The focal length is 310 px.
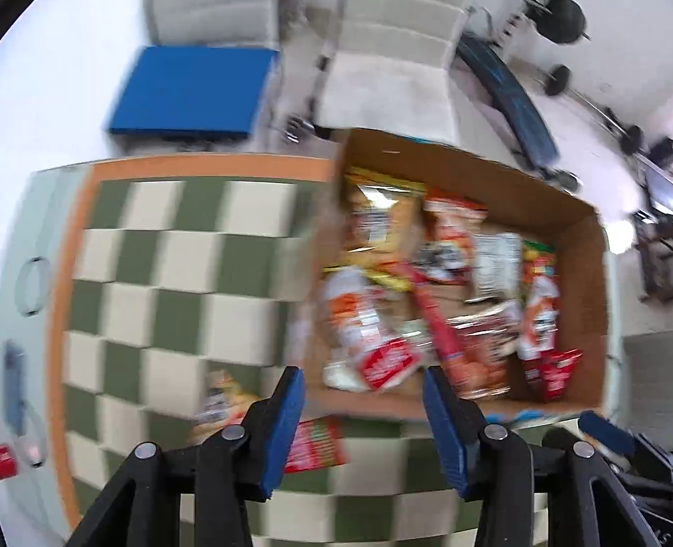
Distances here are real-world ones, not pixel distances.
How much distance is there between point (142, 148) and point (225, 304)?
712 millimetres

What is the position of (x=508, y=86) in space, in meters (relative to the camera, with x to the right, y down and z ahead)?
(0.889, -1.029, 1.225)

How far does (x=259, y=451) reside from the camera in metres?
0.07

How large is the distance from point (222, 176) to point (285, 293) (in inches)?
7.36

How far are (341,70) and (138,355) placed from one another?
95.5cm

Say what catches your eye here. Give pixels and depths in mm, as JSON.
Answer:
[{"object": "panda-print packet", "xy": [222, 401], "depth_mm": 314}, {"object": "checkered tablecloth", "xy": [159, 278], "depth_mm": 346}, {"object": "red packet", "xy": [315, 443], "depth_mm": 306}]

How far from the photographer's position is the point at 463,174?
12.68 inches

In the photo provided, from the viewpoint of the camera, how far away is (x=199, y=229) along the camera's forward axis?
36.5cm

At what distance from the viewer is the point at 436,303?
32.8cm

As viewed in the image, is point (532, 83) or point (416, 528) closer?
point (416, 528)

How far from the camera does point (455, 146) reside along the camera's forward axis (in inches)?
30.59

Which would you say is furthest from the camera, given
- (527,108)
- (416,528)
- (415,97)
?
(527,108)

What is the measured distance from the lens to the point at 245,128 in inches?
27.19

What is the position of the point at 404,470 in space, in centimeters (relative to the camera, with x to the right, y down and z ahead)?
(7.7, 23.3, 30.3)

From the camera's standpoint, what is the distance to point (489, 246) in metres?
0.35

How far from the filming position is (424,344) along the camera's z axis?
12.33 inches

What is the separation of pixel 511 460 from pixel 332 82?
0.99m

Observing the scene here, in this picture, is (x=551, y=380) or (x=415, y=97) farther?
(x=415, y=97)
